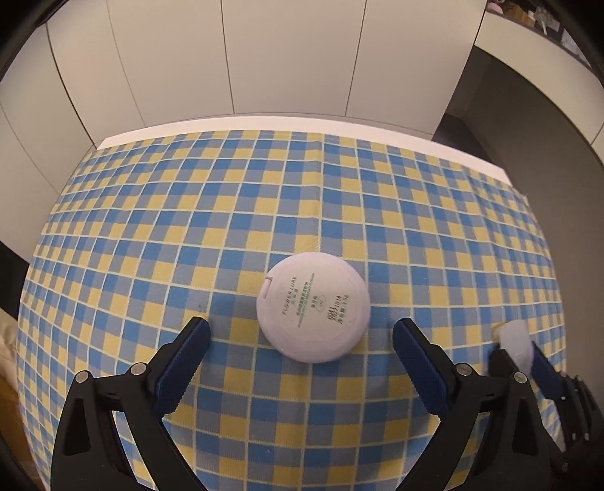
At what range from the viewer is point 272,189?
6.11 inches

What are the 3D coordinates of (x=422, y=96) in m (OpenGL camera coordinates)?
(0.489, 0.643, -0.676)

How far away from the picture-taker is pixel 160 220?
0.141 meters

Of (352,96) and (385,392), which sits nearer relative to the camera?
(385,392)

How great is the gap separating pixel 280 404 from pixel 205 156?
186 mm

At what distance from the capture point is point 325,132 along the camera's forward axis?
18.8 cm

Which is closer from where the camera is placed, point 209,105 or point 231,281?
point 231,281

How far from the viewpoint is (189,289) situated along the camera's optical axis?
0.122 m

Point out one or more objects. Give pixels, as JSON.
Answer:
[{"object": "round white compact", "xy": [313, 307]}]

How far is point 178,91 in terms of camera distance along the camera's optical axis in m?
0.663

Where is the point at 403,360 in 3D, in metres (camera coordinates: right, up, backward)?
(0.049, -0.050, -0.095)

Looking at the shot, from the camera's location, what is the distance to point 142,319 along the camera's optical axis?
0.111 meters

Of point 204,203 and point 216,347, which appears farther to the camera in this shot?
point 204,203

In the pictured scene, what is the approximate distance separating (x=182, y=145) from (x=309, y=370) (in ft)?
0.680

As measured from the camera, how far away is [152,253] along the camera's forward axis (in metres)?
0.130

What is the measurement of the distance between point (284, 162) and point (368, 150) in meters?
0.075

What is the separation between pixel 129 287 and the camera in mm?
119

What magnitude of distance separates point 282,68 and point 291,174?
30.44 inches
